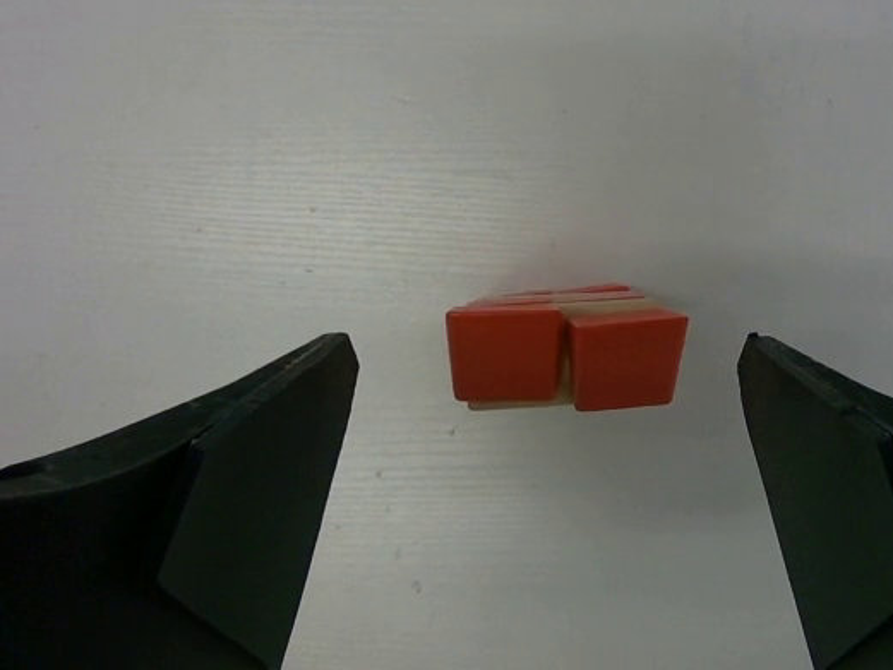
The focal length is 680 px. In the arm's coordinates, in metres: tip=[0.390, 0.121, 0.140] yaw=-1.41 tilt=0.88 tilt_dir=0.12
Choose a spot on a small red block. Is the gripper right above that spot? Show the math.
Small red block: pixel (626, 353)
Spot straight below the gripper: (539, 338)
Gap right in the image ~ 0.023 m
Gap up in the image ~ -0.004 m
Image right, in the arm's axes = (cos(yaw), sin(yaw)) = (cos(-1.41), sin(-1.41)) = (0.160, -0.987)
Image up, in the arm's axes = (-sin(yaw), cos(yaw)) = (0.987, 0.160)
Move = gap right * image right + gap up * image up = 0.023 * (0.160, -0.987) + (-0.004) * (0.987, 0.160) = (0.000, -0.023) m
Goal = tip + move = (0.390, 0.121) + (0.000, -0.023) = (0.390, 0.098) m
Length of the move = sqrt(0.000**2 + (-0.023)**2) = 0.023 m
Lined up (within 0.02 m)? 0.023 >= 0.02, so no
